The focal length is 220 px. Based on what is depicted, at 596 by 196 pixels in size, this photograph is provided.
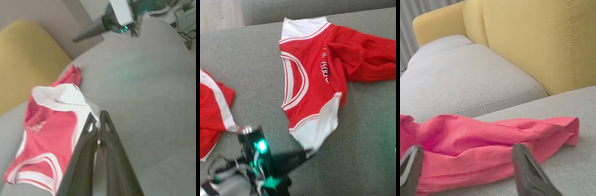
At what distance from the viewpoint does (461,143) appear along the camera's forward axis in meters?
0.258

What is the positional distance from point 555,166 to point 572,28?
39.0 centimetres

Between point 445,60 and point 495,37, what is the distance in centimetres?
33.0

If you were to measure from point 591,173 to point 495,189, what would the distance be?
0.100 metres

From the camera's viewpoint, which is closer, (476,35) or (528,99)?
(528,99)

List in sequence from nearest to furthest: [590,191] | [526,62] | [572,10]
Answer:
[590,191] → [572,10] → [526,62]

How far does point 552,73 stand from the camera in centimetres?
63.8

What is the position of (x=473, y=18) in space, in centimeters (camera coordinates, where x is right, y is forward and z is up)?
(-19.1, 180.2, 60.4)

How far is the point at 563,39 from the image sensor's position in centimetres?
57.1

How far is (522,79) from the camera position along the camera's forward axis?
672mm

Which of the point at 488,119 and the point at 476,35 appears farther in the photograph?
the point at 476,35

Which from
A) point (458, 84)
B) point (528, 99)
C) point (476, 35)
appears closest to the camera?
point (528, 99)

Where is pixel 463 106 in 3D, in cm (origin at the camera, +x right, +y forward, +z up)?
(-9.2, 58.7, -2.2)

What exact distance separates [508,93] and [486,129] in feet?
1.185

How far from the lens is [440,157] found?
0.223 m

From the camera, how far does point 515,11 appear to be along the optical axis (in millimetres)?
828

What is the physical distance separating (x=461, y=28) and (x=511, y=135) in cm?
260.4

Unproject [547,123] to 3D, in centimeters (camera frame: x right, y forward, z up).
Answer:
(5.7, 26.9, -3.1)

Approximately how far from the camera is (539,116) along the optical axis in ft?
1.237

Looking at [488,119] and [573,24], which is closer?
[488,119]

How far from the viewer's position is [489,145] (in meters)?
0.236

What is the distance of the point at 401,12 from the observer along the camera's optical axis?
128.10 inches

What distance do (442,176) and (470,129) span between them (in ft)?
0.223
